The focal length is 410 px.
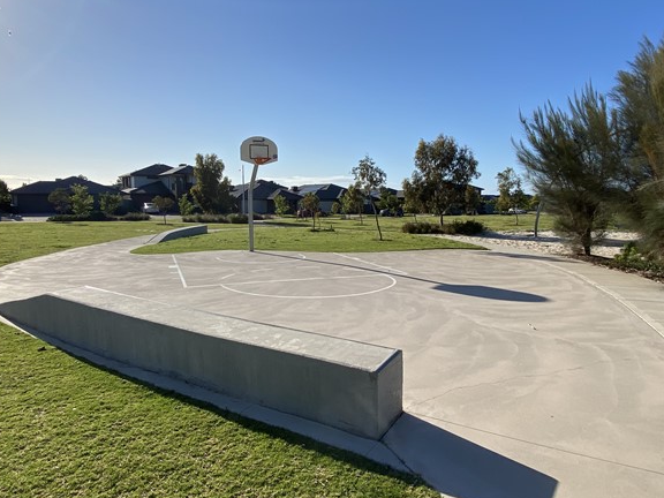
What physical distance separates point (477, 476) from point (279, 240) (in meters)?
21.0

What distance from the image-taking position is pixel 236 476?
9.50 ft

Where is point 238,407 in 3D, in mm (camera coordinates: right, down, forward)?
(-881, 1486, 3889)

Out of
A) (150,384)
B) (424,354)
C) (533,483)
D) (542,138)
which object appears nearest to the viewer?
(533,483)

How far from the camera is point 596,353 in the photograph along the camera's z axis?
5.34 metres

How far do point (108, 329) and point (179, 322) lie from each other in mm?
1233

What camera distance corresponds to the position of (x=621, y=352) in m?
5.37

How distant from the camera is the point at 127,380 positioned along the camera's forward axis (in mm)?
4490

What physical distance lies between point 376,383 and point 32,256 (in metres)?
16.8

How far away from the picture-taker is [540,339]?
19.4ft

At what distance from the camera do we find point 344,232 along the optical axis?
30.0 m

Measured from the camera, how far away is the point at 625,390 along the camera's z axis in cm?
429

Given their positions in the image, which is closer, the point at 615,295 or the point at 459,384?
the point at 459,384

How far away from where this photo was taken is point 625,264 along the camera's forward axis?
1348cm

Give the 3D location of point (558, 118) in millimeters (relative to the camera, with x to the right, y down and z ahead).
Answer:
(8240, -4757, 15015)

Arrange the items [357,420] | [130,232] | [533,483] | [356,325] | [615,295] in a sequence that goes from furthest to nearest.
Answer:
[130,232] > [615,295] > [356,325] > [357,420] > [533,483]

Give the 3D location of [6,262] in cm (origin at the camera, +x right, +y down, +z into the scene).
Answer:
(-1090, 45, 1388)

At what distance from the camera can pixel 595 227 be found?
15.6 meters

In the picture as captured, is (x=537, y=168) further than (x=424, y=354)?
Yes

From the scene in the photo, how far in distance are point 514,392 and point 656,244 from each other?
10.4 metres

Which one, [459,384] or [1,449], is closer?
[1,449]

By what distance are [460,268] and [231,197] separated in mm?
40321

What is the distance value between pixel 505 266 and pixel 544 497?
11596 millimetres
